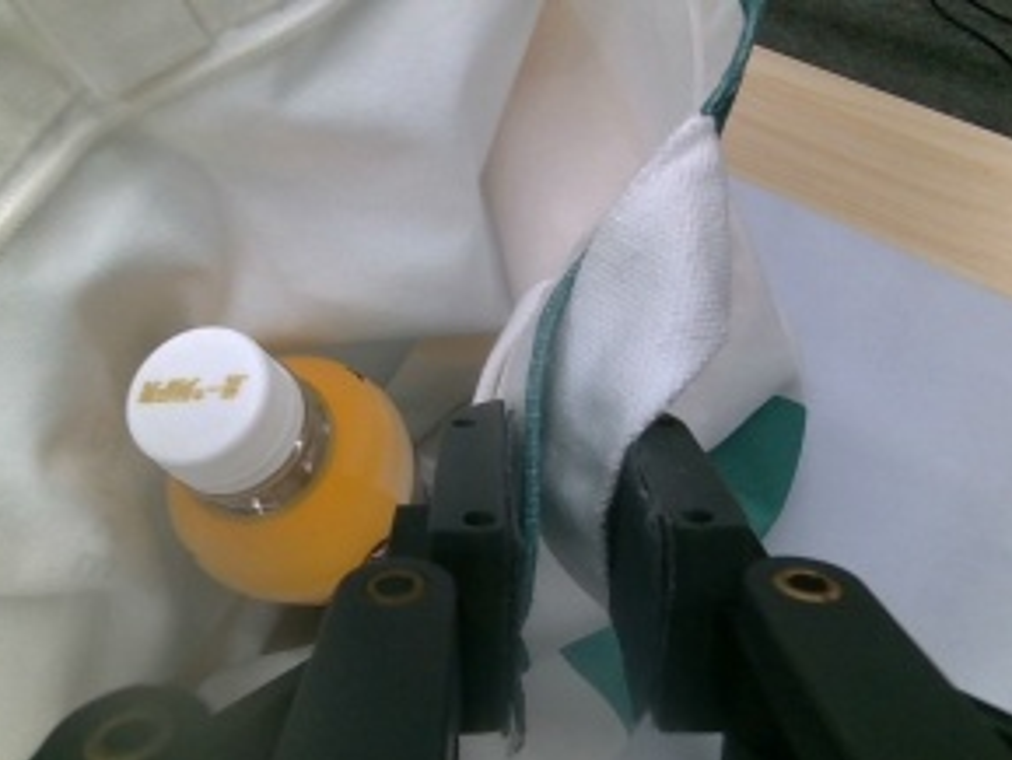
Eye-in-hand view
Question: Toward the bottle at (274, 439), does the bag at (327, 173) need to move up or down in the image? Format: JSON
Answer: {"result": "down"}

Question: Is the cap at (211, 394) narrower than 2 centimetres or not? Format: JSON
Answer: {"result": false}

Question: With respect to the bag at (327, 173), what is the relative position of the cap at (211, 394) along the camera's left/right, up/down and forward/back axes? In cm, please. Positive means right and up and forward. Format: JSON
Answer: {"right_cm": -1.5, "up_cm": -5.1, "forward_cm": -3.0}

Question: which direction does the bottle at (274, 439) have to move sideways to be centered in the pic? Format: JSON
Answer: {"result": "right"}

